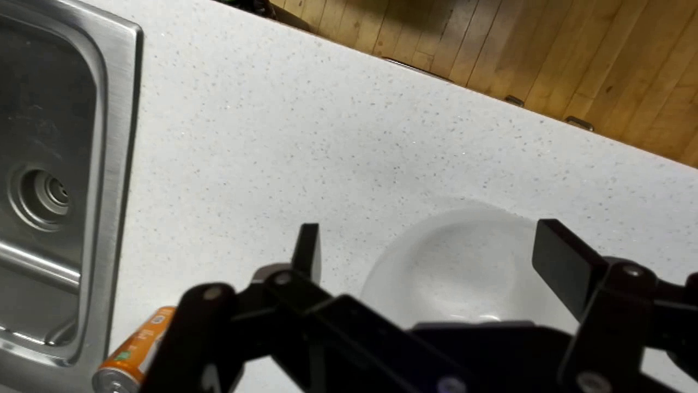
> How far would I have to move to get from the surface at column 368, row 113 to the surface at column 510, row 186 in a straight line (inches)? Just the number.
6.0
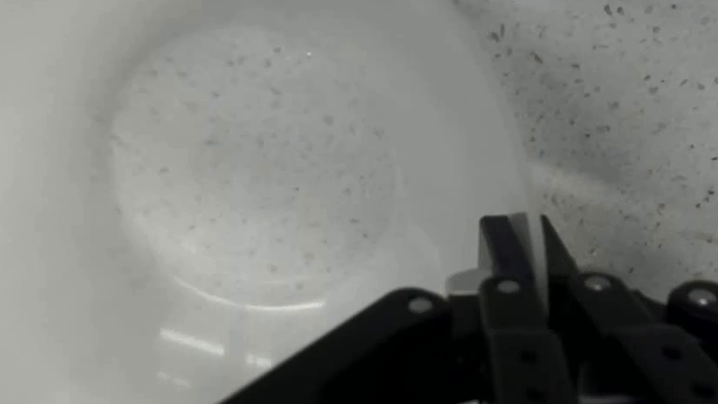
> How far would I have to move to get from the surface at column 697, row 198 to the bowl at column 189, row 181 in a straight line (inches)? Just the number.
7.1
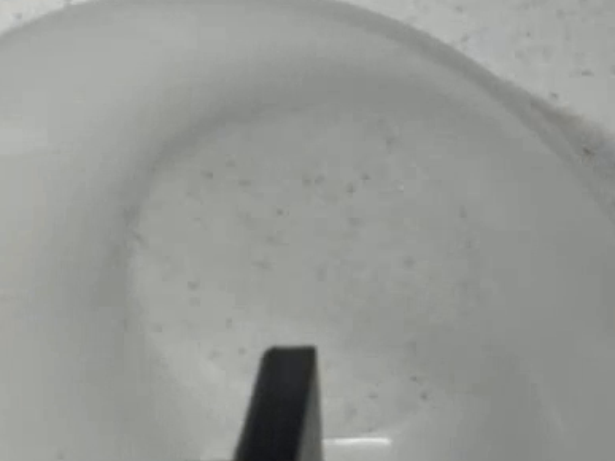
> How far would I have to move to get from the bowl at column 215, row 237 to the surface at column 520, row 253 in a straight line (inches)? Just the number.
3.6
